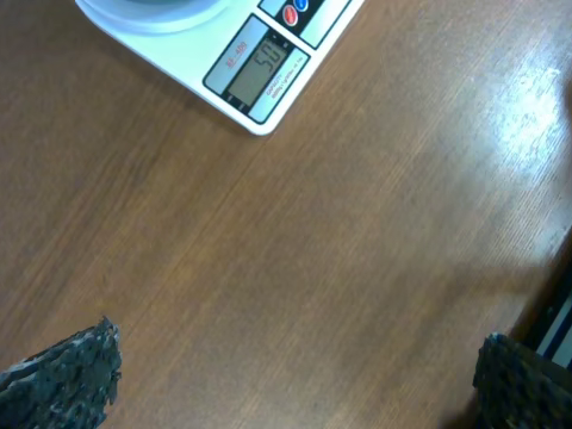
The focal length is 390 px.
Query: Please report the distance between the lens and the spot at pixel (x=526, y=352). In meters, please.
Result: ~0.079 m
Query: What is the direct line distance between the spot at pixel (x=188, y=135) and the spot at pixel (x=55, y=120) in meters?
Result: ~0.105 m
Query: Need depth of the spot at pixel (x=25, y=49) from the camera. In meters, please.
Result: ~0.315 m
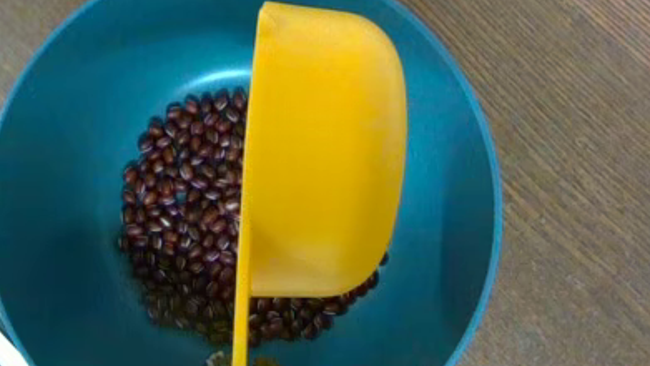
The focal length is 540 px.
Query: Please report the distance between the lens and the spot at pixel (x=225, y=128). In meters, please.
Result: ~0.232 m
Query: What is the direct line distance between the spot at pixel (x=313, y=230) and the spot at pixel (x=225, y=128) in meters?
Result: ~0.138 m
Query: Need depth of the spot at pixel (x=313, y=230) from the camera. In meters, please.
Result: ~0.104 m
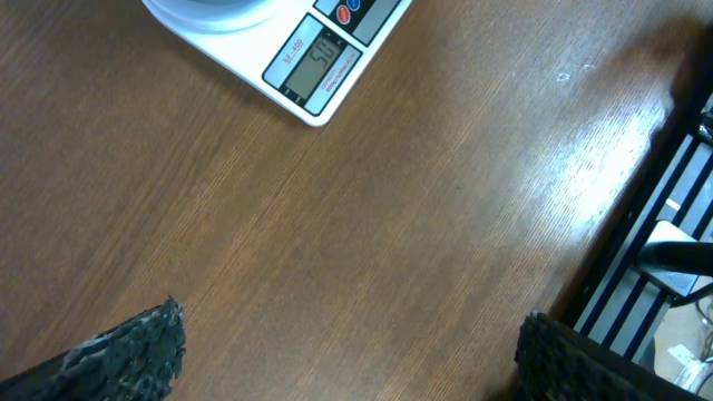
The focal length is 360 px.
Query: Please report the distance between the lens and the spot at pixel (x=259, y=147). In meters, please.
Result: ~0.304 m
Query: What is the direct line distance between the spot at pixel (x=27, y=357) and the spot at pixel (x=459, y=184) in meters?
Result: ~0.373 m
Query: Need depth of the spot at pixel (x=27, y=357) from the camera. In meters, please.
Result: ~0.281 m
